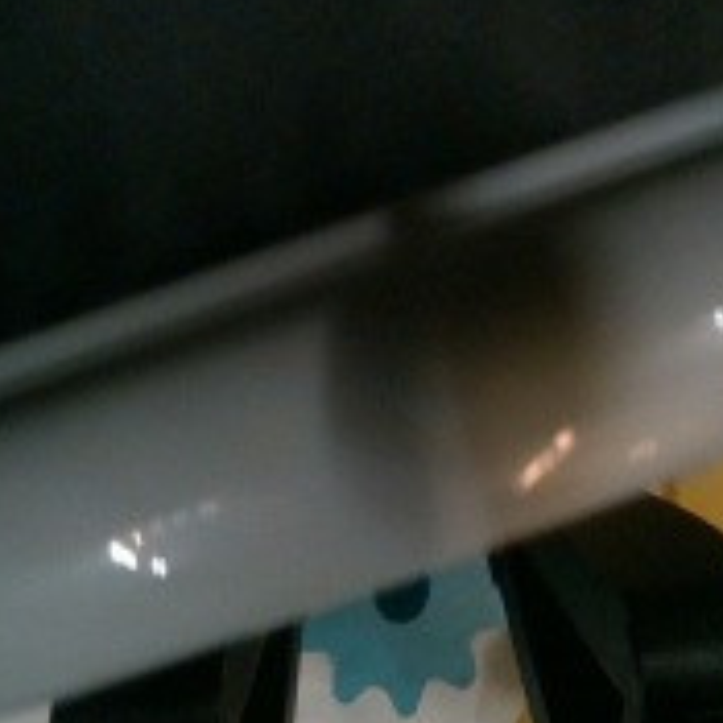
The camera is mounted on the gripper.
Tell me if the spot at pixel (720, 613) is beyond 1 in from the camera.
yes
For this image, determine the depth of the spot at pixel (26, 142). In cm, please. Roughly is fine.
14 cm
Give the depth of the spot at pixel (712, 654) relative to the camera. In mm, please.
71 mm
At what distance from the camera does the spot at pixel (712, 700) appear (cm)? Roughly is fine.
7 cm
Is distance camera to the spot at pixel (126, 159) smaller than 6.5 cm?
no
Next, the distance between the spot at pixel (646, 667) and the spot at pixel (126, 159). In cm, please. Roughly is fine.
12 cm
